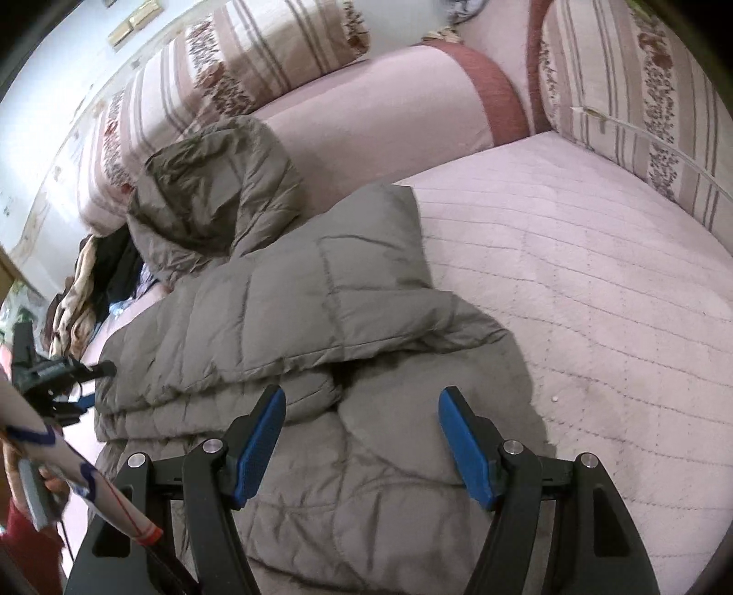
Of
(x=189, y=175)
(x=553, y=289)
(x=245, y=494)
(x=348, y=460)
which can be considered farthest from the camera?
(x=189, y=175)

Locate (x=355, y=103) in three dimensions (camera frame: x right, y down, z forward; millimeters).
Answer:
(-12, -337, 353)

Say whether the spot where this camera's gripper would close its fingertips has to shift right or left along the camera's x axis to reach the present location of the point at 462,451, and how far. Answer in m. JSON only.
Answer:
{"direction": "right", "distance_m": 0.033}

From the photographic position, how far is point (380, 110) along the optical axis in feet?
1.17

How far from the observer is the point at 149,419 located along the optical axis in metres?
0.21

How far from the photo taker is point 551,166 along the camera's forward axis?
0.978ft

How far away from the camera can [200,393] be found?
0.20 metres

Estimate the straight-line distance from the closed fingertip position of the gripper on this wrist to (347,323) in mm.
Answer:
51

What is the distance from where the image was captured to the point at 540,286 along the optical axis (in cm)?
20.2

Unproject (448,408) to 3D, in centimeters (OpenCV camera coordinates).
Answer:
(3.5, 3.7, 10.6)

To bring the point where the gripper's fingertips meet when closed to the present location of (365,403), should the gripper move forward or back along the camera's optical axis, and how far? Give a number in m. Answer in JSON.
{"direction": "forward", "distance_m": 0.030}

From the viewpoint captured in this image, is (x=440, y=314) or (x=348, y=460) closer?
(x=348, y=460)

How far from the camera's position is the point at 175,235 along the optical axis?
34.9 cm

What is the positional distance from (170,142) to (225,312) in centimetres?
44.6

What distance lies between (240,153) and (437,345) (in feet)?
1.21

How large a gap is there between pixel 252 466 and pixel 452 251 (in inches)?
10.00

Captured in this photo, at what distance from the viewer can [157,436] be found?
0.677ft

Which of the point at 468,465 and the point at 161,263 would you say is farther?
the point at 161,263

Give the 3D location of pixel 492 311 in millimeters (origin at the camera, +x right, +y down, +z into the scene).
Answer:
(103, -4, 207)

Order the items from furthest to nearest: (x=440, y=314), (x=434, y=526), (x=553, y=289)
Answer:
1. (x=553, y=289)
2. (x=440, y=314)
3. (x=434, y=526)

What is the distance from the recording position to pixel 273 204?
33.3 cm

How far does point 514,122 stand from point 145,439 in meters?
0.72

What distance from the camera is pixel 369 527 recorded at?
0.357 ft

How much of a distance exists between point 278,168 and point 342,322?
0.26 m

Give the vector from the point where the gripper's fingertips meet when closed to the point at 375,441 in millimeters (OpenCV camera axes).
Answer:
(6, 29, 7)

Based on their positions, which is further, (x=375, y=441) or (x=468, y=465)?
(x=375, y=441)

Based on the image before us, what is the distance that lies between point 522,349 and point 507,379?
63mm
